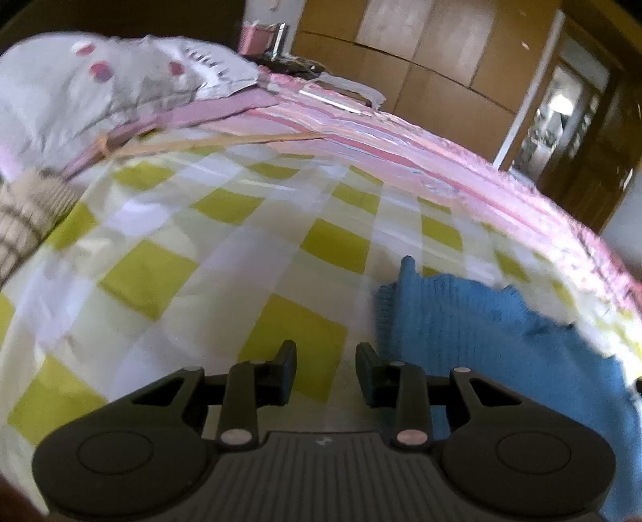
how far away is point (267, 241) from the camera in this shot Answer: Around 9.7 inches.
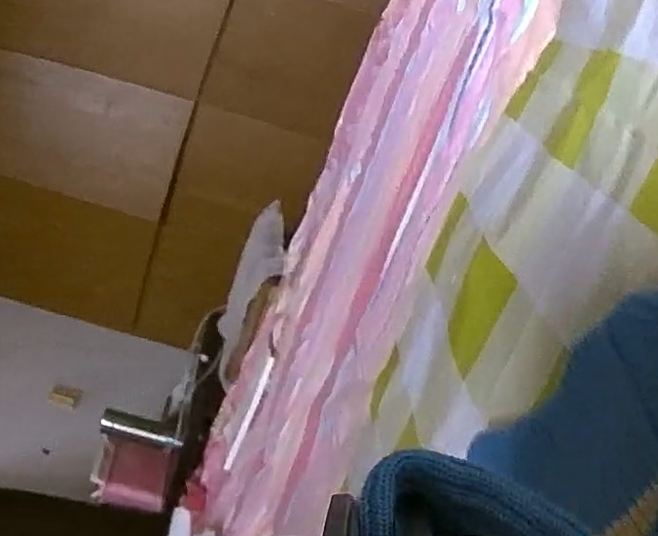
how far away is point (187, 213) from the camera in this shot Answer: Around 94.0 inches.
